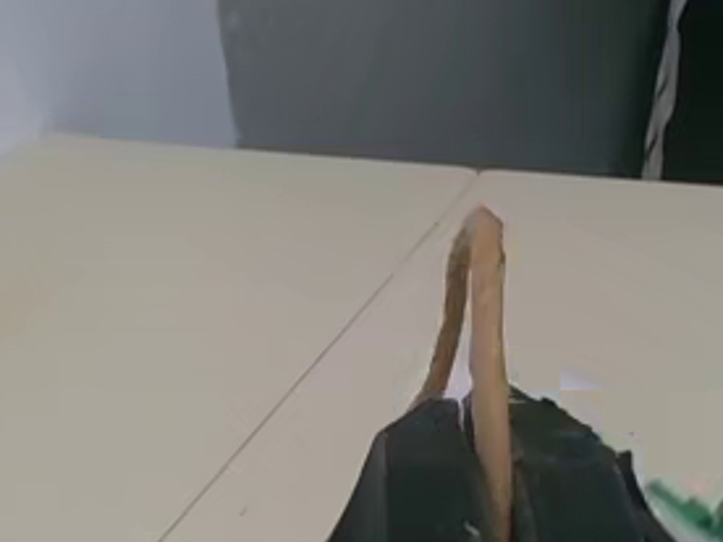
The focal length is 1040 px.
[request] What distance is the spot at x=501, y=446 from the camera at? Measure in meters. Answer in JSON.
[reply] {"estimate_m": 0.075}
[request] i need the depth for the spot at x=106, y=511
Measure in meters. Answer in JSON.
[reply] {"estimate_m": 0.434}
[request] In three-dimensional space, how far apart are the spot at x=677, y=74 and the spot at x=90, y=506? Measure in meters. Answer in JSON.
[reply] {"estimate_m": 0.718}
[request] Between the spot at x=671, y=119 and the spot at x=276, y=451, which is at greater depth? Answer in JSON.
[reply] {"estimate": "spot at x=671, y=119"}
[request] Tell me how far into the scene the spot at x=677, y=74 sits, measured from the camera. Measure in meters. Answer in JSON.
[reply] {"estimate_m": 0.961}
[request] Let me know the depth of the spot at x=192, y=441. Measure in meters. Answer in JSON.
[reply] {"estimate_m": 0.475}
[request] How far off is the spot at x=90, y=506 from whoever took this picture? Measure in meters. Answer in JSON.
[reply] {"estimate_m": 0.439}
[request] Give me the direct distance from the spot at x=192, y=441 to the spot at x=671, y=119. Measure in meters. Answer in JSON.
[reply] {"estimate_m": 0.654}
